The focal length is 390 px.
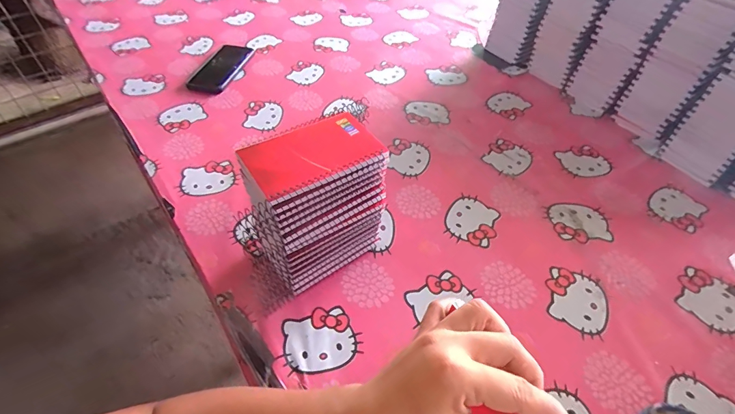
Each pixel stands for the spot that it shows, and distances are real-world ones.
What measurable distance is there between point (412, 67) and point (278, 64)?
0.285 metres

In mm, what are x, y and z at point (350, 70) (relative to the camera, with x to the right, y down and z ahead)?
(-35, -287, 821)

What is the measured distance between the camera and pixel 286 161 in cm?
37.6

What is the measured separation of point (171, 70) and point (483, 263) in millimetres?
754

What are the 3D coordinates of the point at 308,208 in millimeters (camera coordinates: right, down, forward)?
(-58, 1, 384)

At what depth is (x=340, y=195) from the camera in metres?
0.402

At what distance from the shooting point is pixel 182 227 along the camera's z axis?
1.759 ft

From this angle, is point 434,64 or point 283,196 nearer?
point 283,196

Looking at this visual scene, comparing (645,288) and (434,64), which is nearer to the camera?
(645,288)

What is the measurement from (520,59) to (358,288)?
644 mm

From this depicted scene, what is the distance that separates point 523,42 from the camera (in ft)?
2.661

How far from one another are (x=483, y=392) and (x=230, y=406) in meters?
0.189

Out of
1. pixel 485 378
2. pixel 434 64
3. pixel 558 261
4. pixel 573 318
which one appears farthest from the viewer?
pixel 434 64

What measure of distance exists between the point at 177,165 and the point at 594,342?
62.7cm

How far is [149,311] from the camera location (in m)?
1.382

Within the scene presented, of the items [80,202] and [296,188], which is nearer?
[296,188]

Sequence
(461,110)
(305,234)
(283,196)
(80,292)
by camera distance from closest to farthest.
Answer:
(283,196) → (305,234) → (461,110) → (80,292)

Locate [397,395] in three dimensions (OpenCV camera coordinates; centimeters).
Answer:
(1.7, 10.6, 22.0)

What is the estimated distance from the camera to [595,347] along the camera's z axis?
443 mm

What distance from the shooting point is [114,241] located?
1.462 metres

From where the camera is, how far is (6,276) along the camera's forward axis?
1.258 meters

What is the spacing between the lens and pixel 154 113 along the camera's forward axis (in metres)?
0.714

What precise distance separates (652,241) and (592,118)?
0.290 meters
